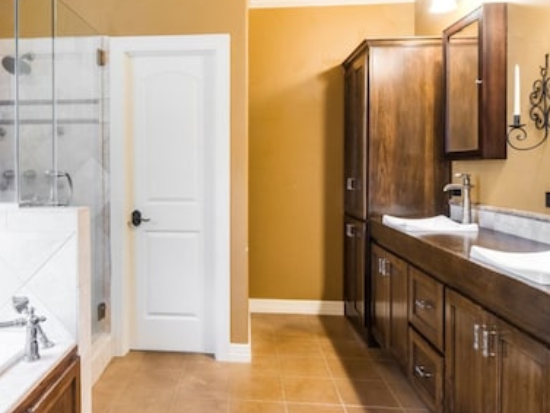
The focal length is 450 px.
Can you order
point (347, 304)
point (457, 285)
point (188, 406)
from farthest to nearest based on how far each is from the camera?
point (347, 304), point (188, 406), point (457, 285)

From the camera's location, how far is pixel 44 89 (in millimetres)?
2348

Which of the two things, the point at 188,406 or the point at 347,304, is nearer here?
the point at 188,406

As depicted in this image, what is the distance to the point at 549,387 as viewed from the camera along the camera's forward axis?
1.39 m

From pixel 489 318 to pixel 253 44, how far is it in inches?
113

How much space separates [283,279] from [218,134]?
1607 millimetres

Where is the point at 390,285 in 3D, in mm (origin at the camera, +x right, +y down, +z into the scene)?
(657, 462, 2804)

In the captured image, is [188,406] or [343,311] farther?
[343,311]

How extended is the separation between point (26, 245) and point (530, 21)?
8.37 ft

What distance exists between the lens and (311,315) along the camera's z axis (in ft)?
12.8

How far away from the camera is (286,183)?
3.86 meters

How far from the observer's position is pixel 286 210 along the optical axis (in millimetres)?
3882

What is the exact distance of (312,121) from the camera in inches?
151

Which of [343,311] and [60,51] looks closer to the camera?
[60,51]

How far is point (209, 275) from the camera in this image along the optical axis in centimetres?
299

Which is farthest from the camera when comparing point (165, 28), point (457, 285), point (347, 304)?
point (347, 304)

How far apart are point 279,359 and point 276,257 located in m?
1.08

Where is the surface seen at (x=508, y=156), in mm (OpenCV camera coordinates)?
(1195, -263, 2581)

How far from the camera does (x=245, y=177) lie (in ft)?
9.41

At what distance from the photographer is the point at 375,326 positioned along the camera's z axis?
123 inches

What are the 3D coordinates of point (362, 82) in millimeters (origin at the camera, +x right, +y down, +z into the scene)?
(564, -833, 3136)

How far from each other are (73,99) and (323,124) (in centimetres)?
204

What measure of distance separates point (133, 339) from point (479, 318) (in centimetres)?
215
